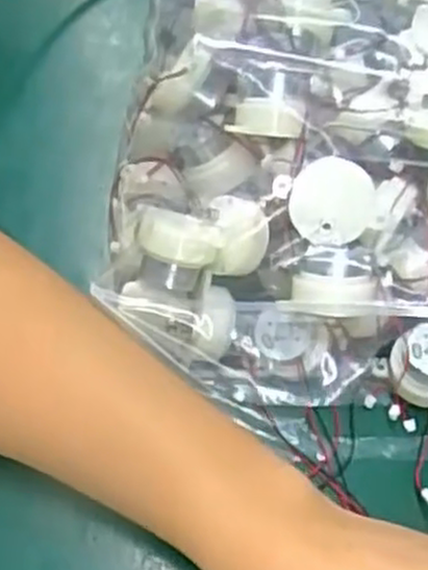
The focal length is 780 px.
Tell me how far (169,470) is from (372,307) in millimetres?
94

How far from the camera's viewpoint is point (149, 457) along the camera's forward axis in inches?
10.48

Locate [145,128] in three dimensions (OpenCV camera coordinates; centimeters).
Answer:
(-3.2, -7.2, 36.8)

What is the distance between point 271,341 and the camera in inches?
12.38

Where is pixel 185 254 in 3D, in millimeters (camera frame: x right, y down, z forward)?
(-11, -11, 302)

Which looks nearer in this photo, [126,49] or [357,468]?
[357,468]

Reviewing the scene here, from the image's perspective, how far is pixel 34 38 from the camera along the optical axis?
0.42 m

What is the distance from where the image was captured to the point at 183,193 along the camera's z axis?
0.34m

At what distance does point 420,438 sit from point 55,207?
19.5cm

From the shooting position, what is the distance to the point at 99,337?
0.971ft

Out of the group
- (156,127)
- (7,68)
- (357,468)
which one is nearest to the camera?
(357,468)

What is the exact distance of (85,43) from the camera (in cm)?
42.9

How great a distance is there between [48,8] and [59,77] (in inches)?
1.66

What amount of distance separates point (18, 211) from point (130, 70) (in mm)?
102

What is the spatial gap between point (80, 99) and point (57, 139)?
0.03 m

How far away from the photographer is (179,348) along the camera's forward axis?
1.012ft

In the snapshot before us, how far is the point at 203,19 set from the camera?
0.36m

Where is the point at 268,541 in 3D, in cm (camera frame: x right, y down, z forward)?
(1.7, 8.3, 25.1)

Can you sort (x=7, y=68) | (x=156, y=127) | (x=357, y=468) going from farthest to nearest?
(x=7, y=68)
(x=156, y=127)
(x=357, y=468)

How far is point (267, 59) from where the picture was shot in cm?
32.9

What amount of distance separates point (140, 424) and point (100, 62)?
22.6 cm

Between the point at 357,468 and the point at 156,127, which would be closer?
the point at 357,468
